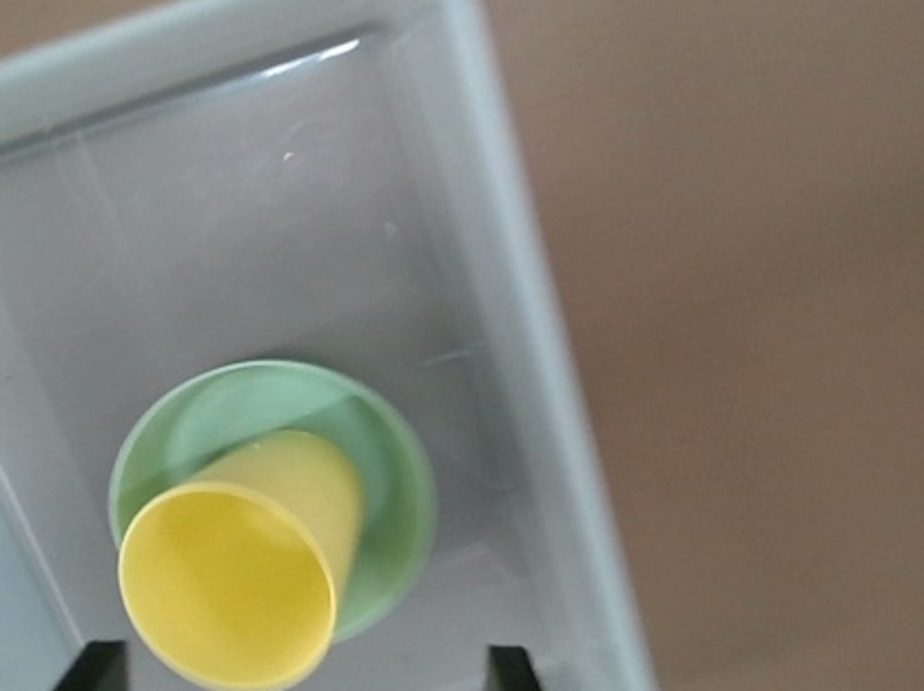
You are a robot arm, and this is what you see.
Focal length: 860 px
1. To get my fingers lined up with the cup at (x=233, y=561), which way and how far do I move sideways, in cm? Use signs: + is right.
-3.4
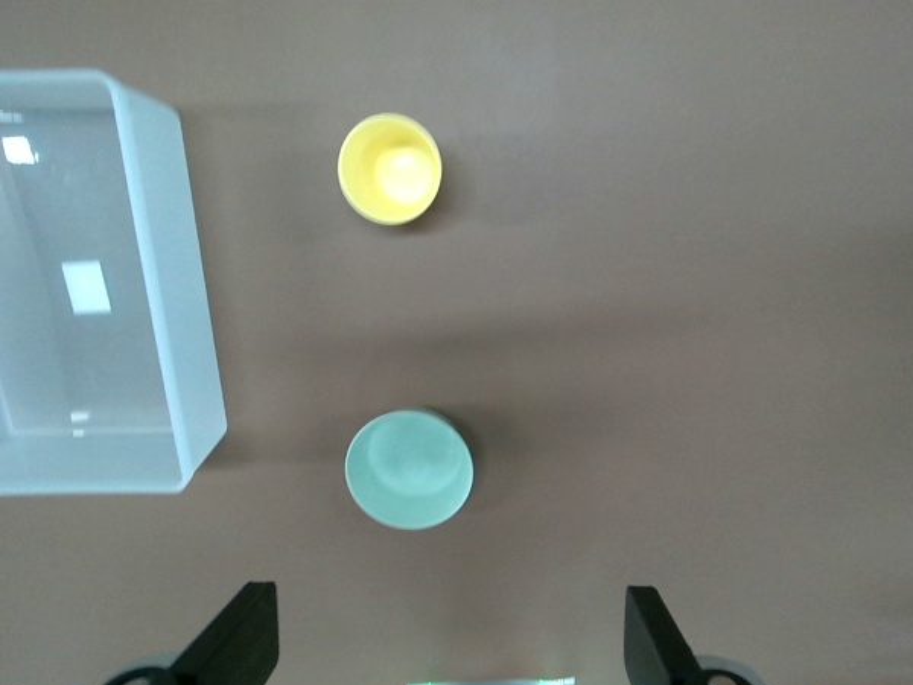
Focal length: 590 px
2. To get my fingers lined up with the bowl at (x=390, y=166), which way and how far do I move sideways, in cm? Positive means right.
-7.9
